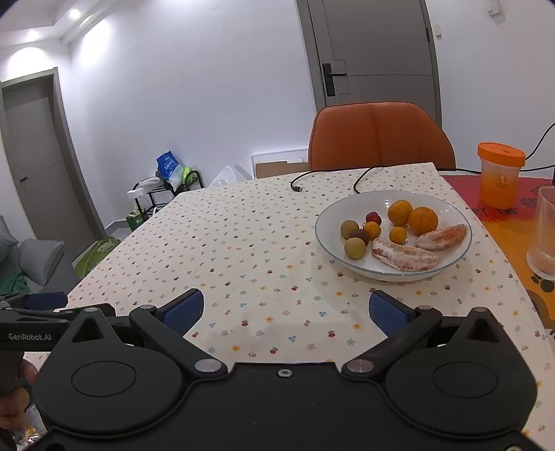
Q: Depth check: which is nearer the camera, the orange chair @ <378, 135> or the surface at <184, 239>?
A: the surface at <184, 239>
Q: Which object, the table @ <243, 243> or the white bowl @ <447, 208>, has more distance to the camera?
A: the table
Q: How far does the orange-lidded jar @ <500, 177> sit from the table @ <243, 243>?
A: 46.3 cm
Q: Can you measure the orange chair @ <378, 135> to the surface at <478, 361>?
A: 81.3 cm
Q: Say how far the surface at <490, 171> is from the white bowl @ <447, 208>.
A: 15.2 cm
